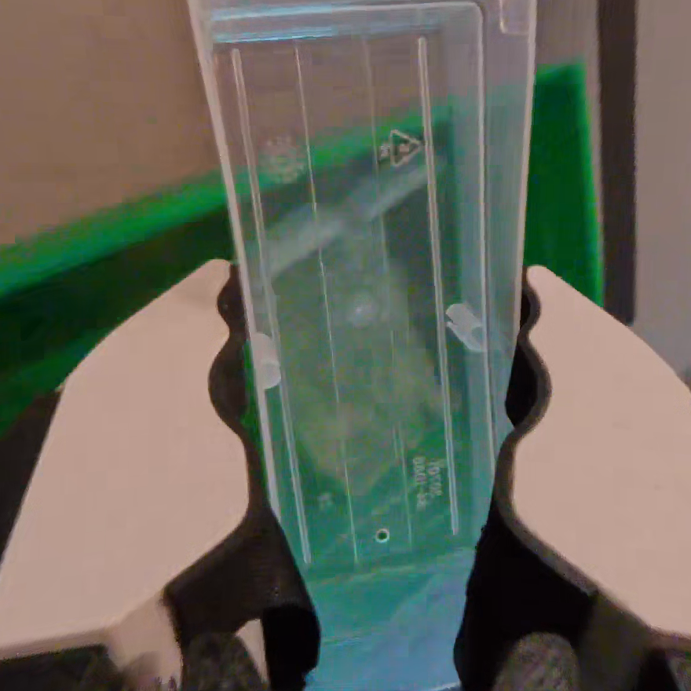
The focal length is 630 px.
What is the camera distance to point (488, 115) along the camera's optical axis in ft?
0.348

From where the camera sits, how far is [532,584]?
0.071 metres

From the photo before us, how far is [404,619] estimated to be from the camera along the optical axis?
0.527ft

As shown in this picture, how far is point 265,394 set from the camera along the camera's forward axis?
0.128 metres

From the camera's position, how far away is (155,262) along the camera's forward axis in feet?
0.943

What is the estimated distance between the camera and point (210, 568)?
0.230ft

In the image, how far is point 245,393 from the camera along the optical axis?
10.9 cm

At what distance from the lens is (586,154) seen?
283 millimetres

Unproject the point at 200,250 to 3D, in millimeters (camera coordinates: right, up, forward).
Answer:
(-66, 45, 297)

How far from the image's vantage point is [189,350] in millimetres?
101
